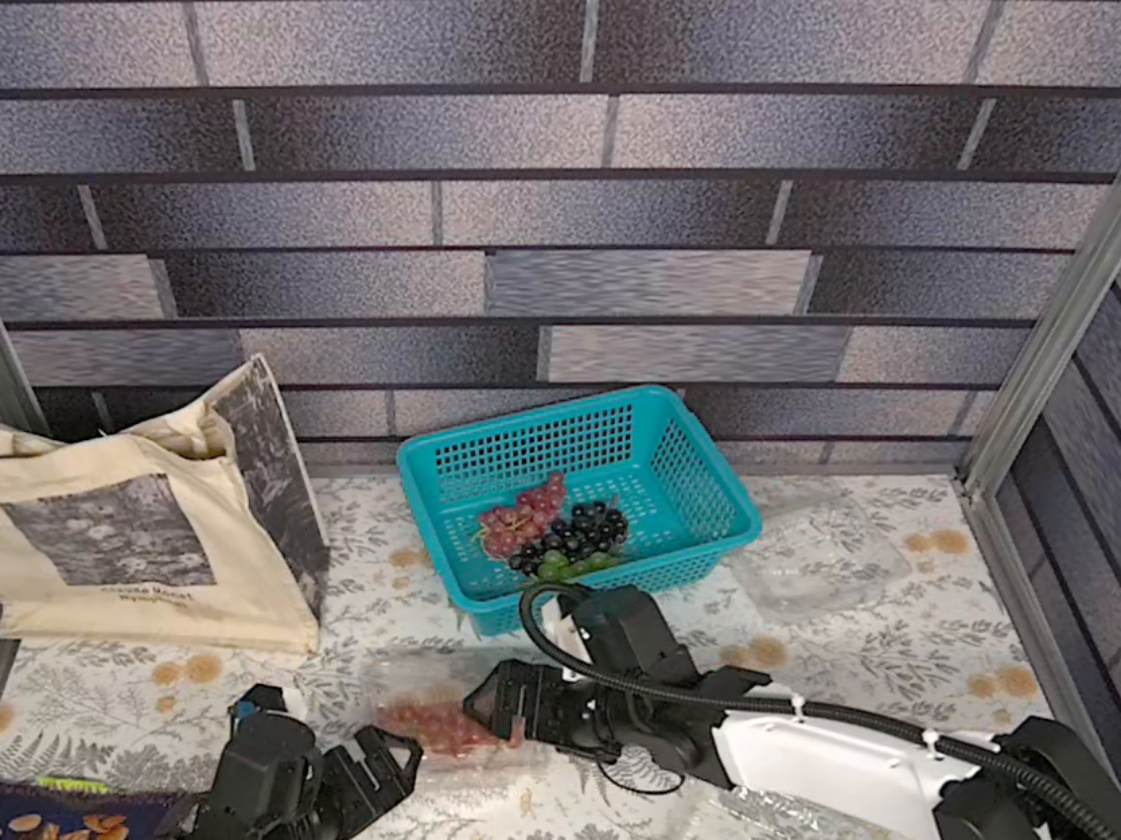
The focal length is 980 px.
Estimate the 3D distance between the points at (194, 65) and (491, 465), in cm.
52.0
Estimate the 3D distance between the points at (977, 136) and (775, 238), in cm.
20.3
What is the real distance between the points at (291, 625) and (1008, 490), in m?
0.915
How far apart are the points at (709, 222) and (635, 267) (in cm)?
8.8
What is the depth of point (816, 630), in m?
1.088
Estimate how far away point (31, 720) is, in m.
1.012
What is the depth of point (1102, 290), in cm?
103.9
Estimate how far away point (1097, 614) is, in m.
1.049
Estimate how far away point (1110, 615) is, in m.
1.025
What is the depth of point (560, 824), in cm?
94.4
